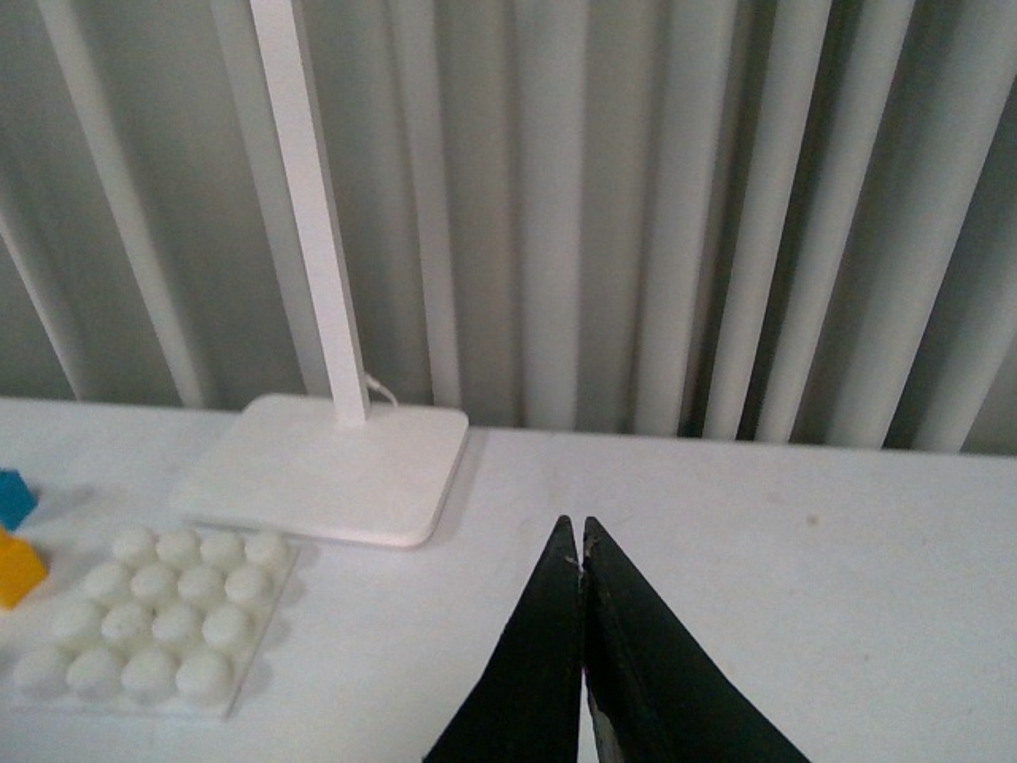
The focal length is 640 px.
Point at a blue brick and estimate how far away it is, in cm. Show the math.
Position in the image: (16, 496)
Endpoints: (18, 472), (18, 525)
Apparent size = 525 − 472 = 53 px
Real size ≈ 4.2 cm
Depth = focal length × real size ÷ apparent size = 640 × 4.2 ÷ 53 = 50.7 cm
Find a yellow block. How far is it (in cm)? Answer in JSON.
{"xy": [23, 571], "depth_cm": 43.4}
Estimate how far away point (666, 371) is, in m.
0.594
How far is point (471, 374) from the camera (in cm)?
65.4
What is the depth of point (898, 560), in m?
0.463
